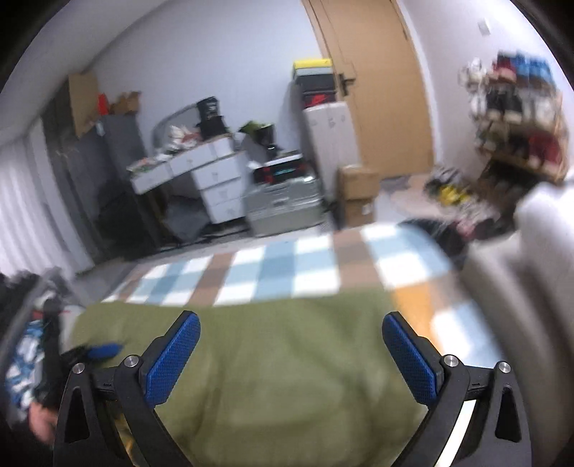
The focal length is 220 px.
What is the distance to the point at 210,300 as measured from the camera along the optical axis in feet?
0.994

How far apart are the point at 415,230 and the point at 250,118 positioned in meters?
1.717

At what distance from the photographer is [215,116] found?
49.88 inches

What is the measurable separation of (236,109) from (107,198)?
4.671 ft

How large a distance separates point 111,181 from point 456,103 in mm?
2919

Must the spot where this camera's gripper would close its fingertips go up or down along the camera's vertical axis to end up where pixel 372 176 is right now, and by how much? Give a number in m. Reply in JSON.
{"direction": "up", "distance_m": 0.392}

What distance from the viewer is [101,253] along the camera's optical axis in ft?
6.286

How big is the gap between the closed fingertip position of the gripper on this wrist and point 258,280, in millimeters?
197

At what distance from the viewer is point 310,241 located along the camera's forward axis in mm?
378

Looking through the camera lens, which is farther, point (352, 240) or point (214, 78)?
point (214, 78)

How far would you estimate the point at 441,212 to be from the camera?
1086mm

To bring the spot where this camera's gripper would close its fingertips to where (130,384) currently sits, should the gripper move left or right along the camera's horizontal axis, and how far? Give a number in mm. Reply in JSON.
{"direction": "left", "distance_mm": 54}

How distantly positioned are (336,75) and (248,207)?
4.297 ft

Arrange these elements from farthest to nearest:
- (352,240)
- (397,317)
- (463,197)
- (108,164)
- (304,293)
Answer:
(108,164) → (463,197) → (352,240) → (304,293) → (397,317)

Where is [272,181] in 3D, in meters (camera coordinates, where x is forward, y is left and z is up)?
(1.205, 0.108, 0.369)

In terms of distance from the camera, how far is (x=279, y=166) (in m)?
1.165

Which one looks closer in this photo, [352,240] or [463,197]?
[352,240]

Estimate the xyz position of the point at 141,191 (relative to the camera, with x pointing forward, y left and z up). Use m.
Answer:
(1.460, 1.210, 0.454)

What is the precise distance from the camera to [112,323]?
0.881 feet

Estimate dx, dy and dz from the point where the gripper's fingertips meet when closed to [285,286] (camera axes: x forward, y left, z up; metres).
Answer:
(0.166, 0.010, -0.015)

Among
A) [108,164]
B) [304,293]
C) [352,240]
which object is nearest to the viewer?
[304,293]

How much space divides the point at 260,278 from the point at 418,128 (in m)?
2.000

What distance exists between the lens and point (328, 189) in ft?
4.471

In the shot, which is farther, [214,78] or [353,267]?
[214,78]

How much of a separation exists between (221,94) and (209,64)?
0.339 meters

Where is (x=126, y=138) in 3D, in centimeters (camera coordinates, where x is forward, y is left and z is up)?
(143.3, 151.0, 99.4)

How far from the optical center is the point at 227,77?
139.7 cm
